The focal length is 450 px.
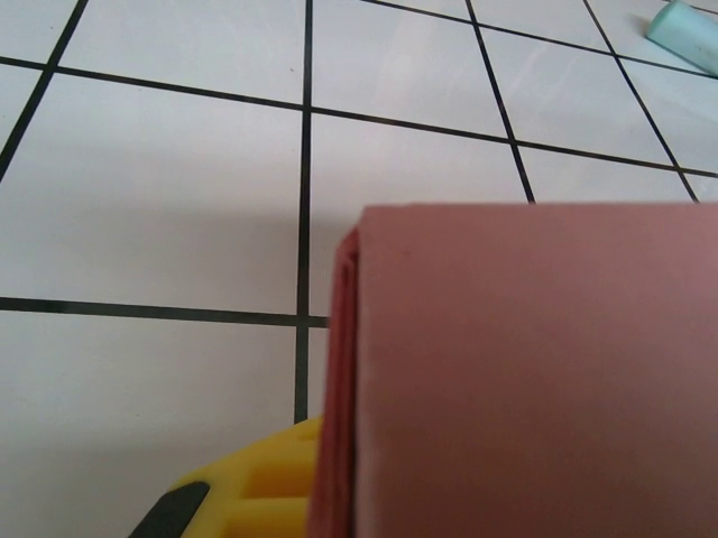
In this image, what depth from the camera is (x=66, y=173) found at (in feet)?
0.486

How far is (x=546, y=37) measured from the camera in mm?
277

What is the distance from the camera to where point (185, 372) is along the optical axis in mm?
125

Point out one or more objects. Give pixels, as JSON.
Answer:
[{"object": "pink sheet", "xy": [527, 370]}]

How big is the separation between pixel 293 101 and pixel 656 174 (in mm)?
189

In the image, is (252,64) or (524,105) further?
(524,105)

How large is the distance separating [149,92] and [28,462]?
13.6 cm

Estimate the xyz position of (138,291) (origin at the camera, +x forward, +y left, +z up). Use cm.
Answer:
(13.3, 6.6, -0.6)

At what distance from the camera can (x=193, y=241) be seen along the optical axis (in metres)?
0.146

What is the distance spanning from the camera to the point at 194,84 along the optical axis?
0.602 ft

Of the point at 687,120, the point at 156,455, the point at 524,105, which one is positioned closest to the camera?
the point at 156,455

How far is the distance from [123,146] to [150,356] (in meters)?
0.082

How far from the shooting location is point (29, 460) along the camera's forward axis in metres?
0.106

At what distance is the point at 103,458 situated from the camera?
110 millimetres

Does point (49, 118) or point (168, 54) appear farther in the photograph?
point (168, 54)

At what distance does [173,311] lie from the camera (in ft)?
0.436

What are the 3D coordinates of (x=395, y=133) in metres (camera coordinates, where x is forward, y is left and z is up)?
(0.197, -0.017, 0.061)
